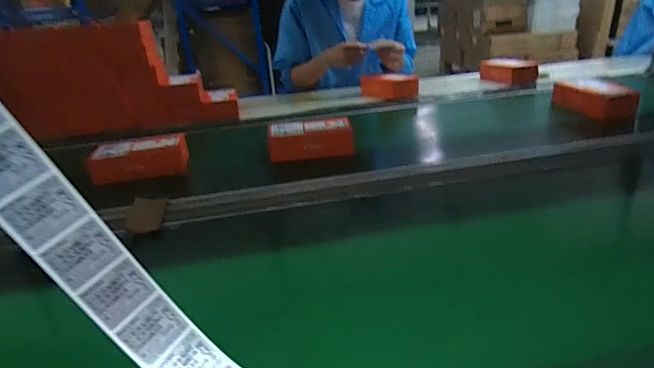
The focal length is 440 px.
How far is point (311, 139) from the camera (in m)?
0.97
